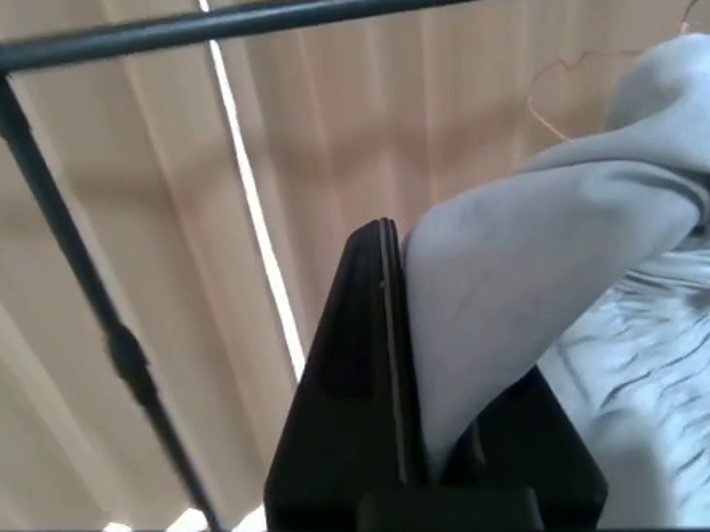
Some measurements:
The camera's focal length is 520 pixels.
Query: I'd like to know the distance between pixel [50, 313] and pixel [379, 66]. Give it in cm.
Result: roughly 54.4 cm
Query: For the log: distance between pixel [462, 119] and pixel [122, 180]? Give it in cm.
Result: It's about 43.0 cm.
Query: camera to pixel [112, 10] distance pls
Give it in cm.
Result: Around 53.5 cm.
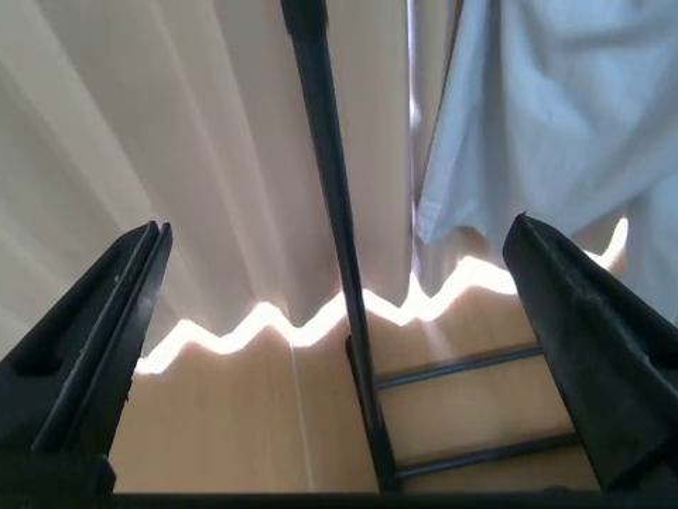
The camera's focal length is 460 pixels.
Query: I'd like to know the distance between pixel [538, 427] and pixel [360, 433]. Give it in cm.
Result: roughly 31.4 cm
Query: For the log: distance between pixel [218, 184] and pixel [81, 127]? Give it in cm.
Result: It's about 17.5 cm.
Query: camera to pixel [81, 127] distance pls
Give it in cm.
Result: Around 49.9 cm.
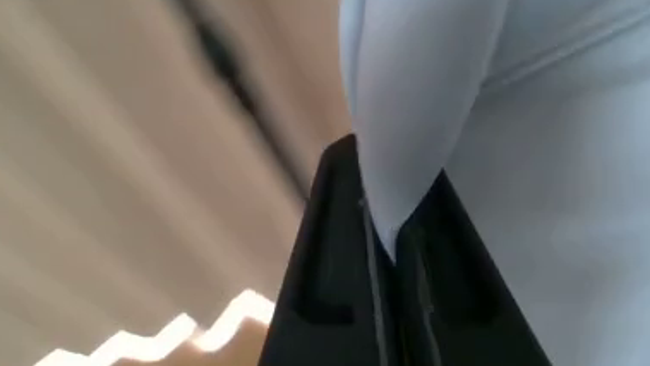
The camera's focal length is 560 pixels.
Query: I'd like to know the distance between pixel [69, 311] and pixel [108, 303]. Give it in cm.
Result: roughly 8.2 cm
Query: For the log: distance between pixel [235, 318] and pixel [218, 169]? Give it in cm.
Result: It's about 41.7 cm.
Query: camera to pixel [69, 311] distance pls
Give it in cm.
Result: Around 103.6 cm.
